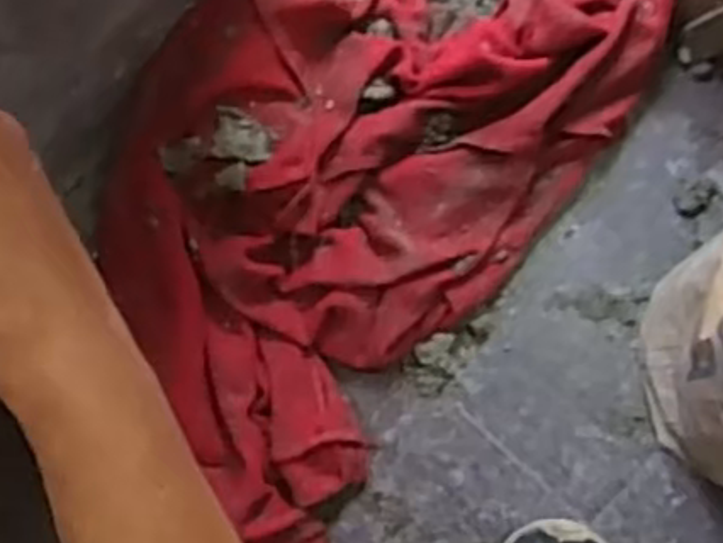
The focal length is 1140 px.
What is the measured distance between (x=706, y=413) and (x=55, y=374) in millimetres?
459

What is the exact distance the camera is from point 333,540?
74.6 centimetres

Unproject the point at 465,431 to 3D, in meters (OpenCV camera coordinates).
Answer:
(0.068, 0.105, 0.755)

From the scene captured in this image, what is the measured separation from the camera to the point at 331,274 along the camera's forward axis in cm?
74.3

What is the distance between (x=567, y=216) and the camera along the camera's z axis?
0.77m

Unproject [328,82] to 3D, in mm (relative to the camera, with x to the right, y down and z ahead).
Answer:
(-22, -126, 766)

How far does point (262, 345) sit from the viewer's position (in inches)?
29.36

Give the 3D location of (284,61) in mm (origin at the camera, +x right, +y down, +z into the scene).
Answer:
(-50, -136, 745)

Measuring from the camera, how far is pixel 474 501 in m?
0.74

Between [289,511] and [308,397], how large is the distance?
0.242 ft

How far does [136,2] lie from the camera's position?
698 millimetres

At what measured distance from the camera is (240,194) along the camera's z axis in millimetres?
729

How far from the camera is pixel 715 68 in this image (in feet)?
2.54

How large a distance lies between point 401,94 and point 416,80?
0.044 feet

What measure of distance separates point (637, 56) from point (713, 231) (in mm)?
123

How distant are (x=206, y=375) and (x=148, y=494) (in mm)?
391

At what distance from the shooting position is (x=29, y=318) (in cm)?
34.9

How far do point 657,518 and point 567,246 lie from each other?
18.4 centimetres
